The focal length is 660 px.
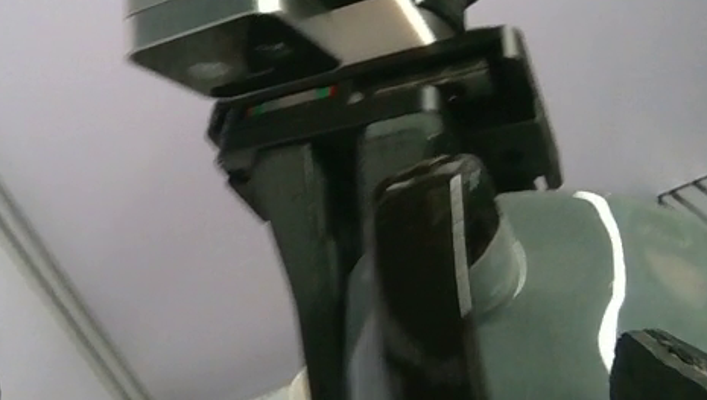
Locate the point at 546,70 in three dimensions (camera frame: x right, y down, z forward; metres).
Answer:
(0.221, -0.150, 0.775)

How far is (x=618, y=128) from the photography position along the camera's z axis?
81.9 cm

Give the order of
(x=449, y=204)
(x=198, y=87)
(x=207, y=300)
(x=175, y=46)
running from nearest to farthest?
(x=449, y=204) < (x=175, y=46) < (x=198, y=87) < (x=207, y=300)

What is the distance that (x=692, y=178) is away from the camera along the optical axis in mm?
864

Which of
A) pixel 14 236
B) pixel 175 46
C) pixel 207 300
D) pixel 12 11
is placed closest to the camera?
pixel 175 46

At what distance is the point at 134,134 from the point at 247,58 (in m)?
0.623

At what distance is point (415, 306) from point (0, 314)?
2.330ft

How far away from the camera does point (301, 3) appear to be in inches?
5.79

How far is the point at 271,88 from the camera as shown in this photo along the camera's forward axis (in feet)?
0.655

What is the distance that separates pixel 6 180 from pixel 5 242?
0.073 meters

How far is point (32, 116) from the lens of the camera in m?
0.708

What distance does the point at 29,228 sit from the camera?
0.764 metres

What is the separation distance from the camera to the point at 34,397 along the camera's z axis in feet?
2.308

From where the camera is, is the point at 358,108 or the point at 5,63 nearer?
the point at 358,108

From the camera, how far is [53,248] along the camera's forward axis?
2.569 ft

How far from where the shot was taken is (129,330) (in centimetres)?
84.9

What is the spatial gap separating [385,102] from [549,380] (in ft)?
0.294

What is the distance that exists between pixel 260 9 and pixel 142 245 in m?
0.713

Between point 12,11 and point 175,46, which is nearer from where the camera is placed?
point 175,46

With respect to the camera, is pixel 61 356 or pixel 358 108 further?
pixel 61 356

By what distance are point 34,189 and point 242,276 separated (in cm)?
27.4

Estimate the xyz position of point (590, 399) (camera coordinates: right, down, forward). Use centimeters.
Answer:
(3.8, 3.2, 11.5)

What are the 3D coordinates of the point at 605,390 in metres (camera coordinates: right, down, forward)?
(0.041, 0.031, 0.116)
